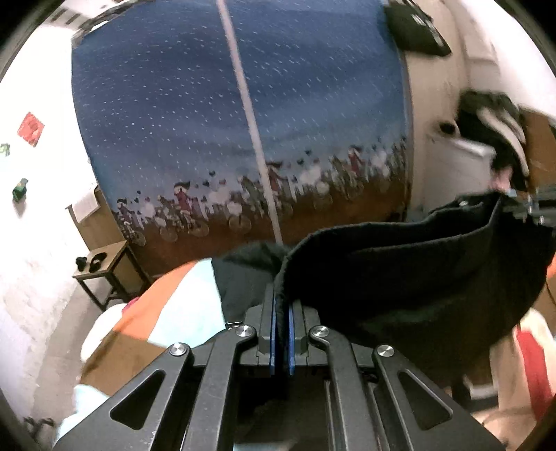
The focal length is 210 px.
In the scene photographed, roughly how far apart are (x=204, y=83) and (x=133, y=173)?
470 millimetres

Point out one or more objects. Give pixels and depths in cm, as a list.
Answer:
- large black garment [417, 278]: 11.9 cm
- tall blue printed curtain [226, 121]: 69.2 cm
- small wooden side table [104, 267]: 71.5 cm

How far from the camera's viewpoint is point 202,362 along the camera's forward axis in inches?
2.48

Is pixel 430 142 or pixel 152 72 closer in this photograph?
pixel 152 72

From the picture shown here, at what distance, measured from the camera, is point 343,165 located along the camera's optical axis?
85.1 cm

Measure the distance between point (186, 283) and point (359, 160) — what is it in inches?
32.54

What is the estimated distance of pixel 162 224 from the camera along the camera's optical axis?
874 millimetres

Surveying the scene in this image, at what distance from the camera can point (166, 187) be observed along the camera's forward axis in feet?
2.562

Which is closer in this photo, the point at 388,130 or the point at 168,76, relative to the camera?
the point at 168,76

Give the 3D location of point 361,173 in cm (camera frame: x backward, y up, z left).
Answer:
(-89.5, 27.1, -37.4)

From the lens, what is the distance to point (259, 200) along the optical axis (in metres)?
0.858

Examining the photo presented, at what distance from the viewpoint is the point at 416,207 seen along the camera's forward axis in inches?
46.07

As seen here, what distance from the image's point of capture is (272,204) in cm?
87.7

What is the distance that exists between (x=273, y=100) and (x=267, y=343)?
81.2 centimetres

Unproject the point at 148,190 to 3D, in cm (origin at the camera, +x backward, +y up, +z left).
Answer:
(-78.0, 18.4, 55.7)

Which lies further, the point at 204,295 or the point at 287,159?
the point at 287,159

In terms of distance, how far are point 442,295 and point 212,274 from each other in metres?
0.414

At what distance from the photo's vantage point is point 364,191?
0.949 m
